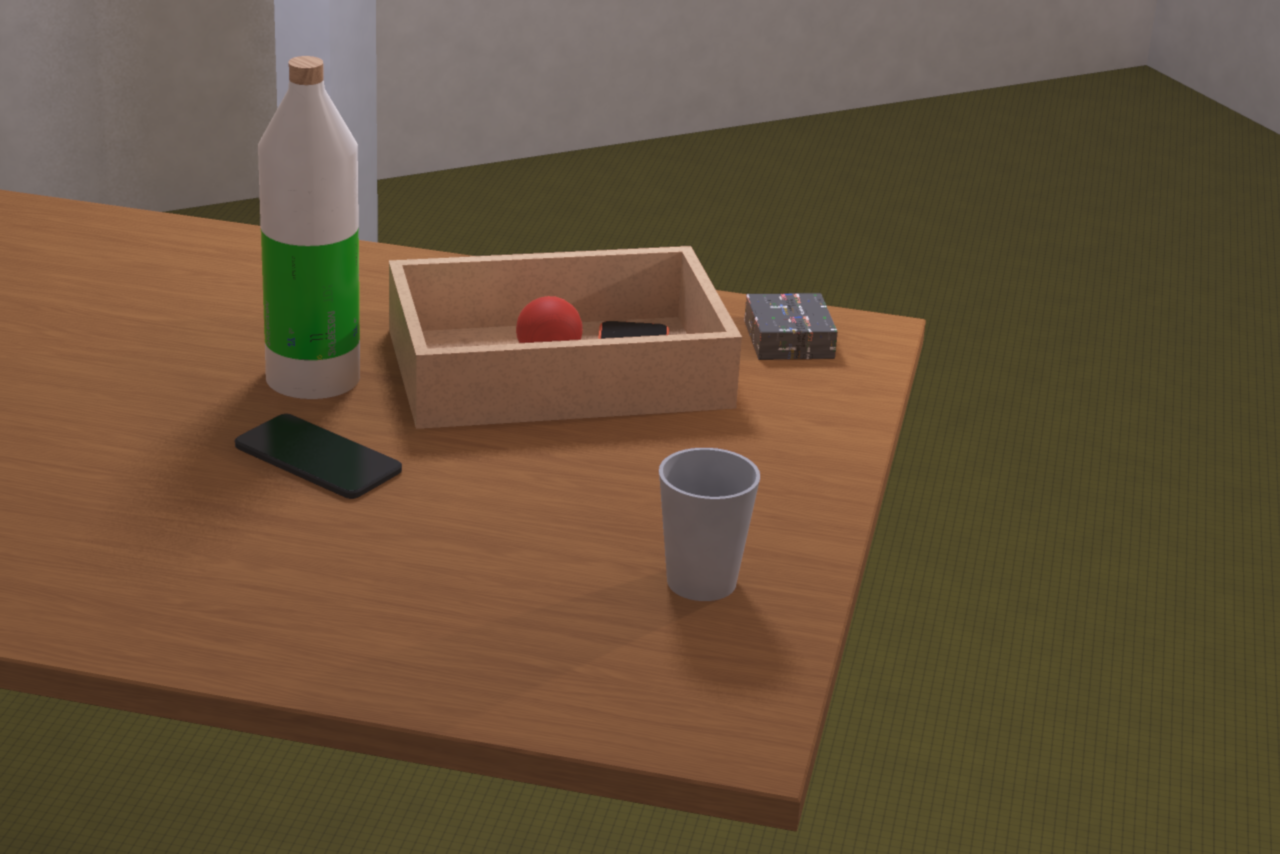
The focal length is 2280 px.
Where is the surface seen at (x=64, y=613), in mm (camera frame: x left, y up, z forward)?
(449, -146, 1783)

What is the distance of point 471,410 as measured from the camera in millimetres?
2071

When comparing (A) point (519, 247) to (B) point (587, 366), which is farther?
(A) point (519, 247)

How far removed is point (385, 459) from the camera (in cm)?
200.0

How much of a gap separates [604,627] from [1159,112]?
3.800 m

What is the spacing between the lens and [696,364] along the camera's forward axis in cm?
209.9

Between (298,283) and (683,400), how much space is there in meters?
0.368

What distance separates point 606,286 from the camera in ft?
7.392

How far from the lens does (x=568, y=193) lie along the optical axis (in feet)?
15.431

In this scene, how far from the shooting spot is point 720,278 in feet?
14.370

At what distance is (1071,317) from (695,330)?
2.223m

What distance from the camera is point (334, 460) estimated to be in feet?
6.542

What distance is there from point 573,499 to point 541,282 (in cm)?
33.5

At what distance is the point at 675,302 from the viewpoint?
2.279m

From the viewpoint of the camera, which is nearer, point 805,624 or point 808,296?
point 805,624

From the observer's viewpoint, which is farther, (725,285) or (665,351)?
(725,285)

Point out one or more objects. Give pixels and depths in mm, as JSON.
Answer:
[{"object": "bottle", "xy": [309, 241], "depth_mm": 2030}, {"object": "phone", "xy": [318, 455], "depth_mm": 2000}]

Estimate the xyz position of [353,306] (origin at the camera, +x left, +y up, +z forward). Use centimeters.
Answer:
(26.2, 11.0, 209.1)
